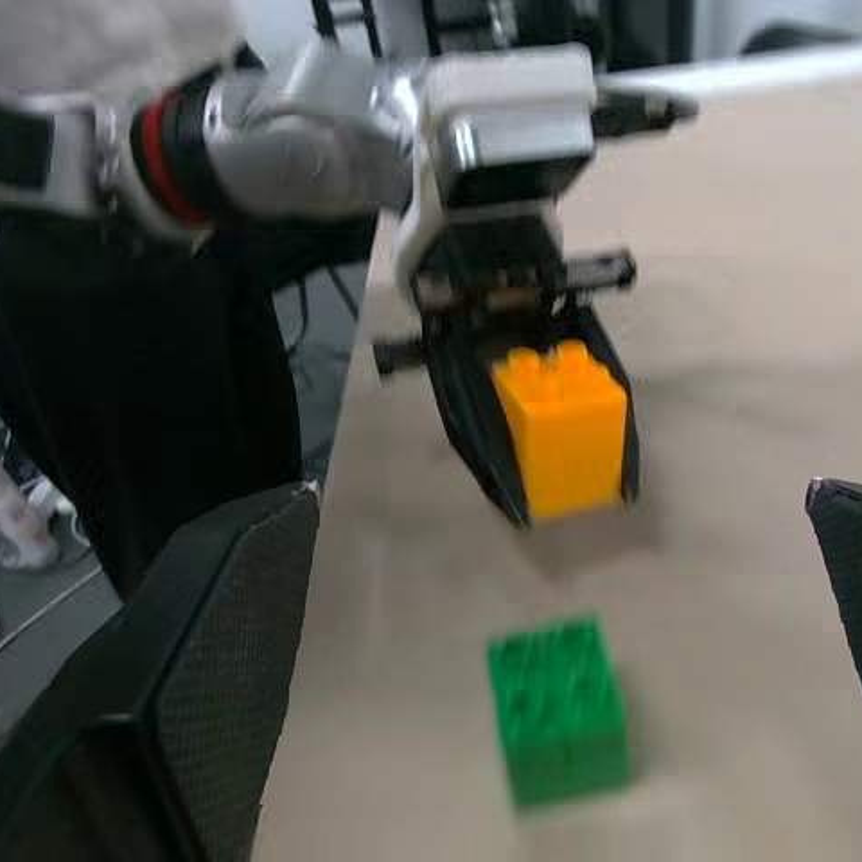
### I need the width of the green cube. Give it in centimeters.
2.8 cm

### How long is the green cube, in centimeters?
4.1 cm

### Depth reading at the green cube, in centimeters?
15.8 cm

